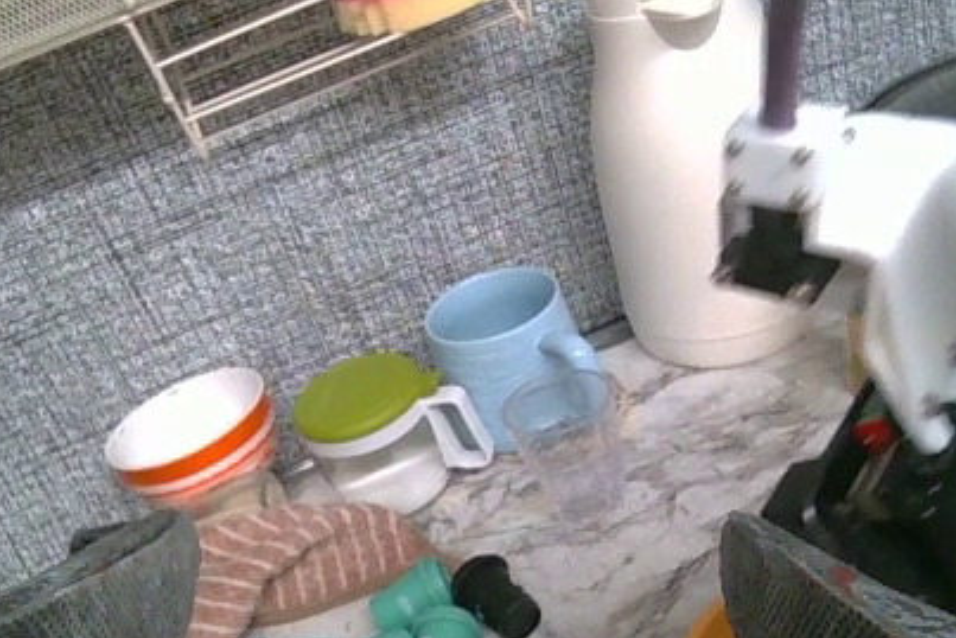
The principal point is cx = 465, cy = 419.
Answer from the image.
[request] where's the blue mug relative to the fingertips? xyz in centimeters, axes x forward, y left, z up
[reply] [41.0, -2.2, 5.2]
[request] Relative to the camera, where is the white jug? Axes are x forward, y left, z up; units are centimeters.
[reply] [49.6, -11.6, 21.1]
